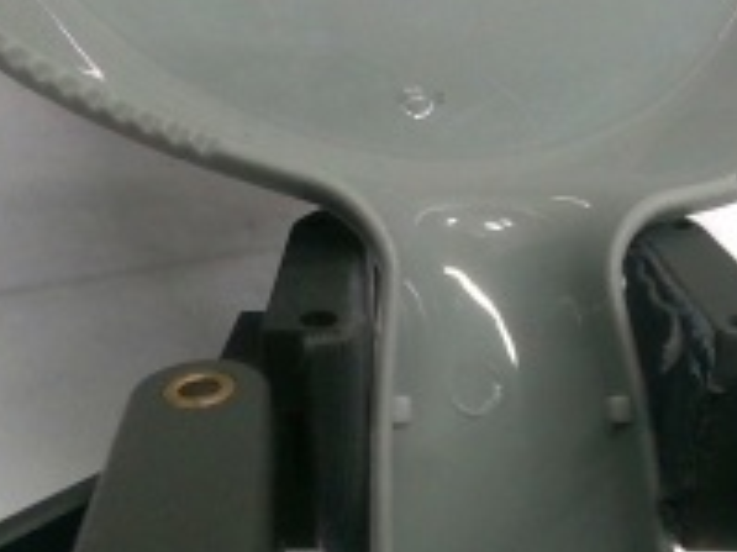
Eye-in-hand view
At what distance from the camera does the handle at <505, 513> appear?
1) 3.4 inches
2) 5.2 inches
1

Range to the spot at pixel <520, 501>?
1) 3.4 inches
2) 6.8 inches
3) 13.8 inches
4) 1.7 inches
1

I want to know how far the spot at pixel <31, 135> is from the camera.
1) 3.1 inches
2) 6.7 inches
2

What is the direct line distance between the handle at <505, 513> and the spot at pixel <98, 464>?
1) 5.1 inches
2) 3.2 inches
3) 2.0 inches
2

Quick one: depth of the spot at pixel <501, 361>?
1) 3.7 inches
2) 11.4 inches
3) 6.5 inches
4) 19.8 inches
1

